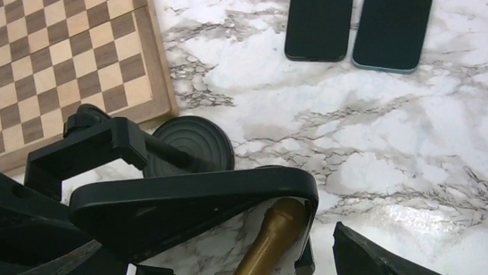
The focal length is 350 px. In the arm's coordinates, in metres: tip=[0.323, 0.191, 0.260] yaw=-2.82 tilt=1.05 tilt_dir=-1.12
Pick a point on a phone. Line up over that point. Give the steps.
Phone: pixel (322, 18)
Going straight down, the gripper lands at: (231, 235)
Offset right in the picture: about 0.046 m
Offset up in the picture: about 0.250 m
Picture right, in the arm's axes = (cos(yaw), sin(yaw)) = (cos(-2.82), sin(-2.82)) = (-0.949, -0.316)
Picture up, in the arm's axes = (-sin(yaw), cos(yaw)) = (0.316, -0.949)
Move = offset right * picture right + offset up * picture up = 0.046 * (-0.949, -0.316) + 0.250 * (0.316, -0.949) = (0.035, -0.252) m
Target = tip + move = (0.323, 0.191) + (0.035, -0.252) = (0.358, -0.061) m
Distance to move = sqrt(0.035^2 + (-0.252)^2) = 0.254 m
Lined up before moving (within 0.02 m)? 0.254 >= 0.02, so no
